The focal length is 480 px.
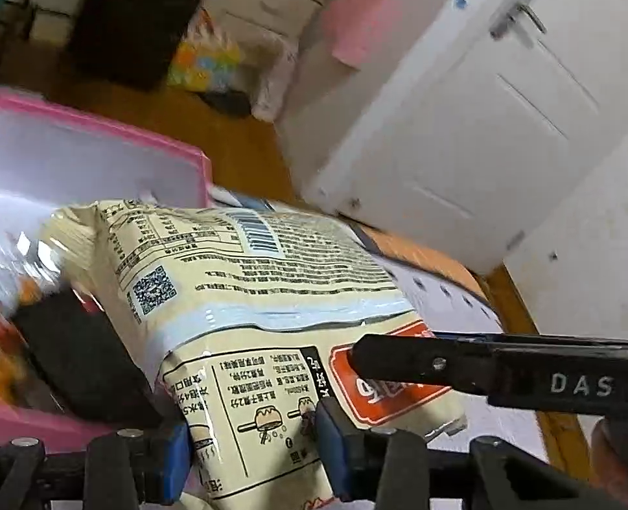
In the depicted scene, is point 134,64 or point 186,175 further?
point 134,64

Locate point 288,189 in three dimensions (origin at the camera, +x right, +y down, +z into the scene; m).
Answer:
(-0.084, -0.220, 1.613)

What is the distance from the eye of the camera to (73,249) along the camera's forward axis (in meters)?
0.178

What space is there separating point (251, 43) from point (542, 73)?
3.492ft

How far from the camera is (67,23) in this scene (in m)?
1.392

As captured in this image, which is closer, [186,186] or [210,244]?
[210,244]

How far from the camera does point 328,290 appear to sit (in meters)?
0.192

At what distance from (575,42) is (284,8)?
3.470 ft

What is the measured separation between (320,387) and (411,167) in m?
1.498

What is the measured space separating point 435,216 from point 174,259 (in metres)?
1.695

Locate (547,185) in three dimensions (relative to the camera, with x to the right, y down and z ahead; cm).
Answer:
(92.7, -28.9, 175.0)

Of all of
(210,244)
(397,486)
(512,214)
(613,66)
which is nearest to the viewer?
(397,486)

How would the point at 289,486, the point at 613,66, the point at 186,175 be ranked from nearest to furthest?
the point at 289,486
the point at 186,175
the point at 613,66

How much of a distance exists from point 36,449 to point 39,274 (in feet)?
1.096

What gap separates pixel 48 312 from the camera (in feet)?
0.909

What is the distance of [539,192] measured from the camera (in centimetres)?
177.4

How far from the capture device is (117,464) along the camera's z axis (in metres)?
0.080

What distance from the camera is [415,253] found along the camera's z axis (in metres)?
0.778

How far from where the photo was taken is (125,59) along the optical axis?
141.5cm

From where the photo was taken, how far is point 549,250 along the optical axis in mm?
1847

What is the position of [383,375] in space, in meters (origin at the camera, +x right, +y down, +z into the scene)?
(0.026, 0.043, 0.170)

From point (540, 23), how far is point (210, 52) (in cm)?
112.8
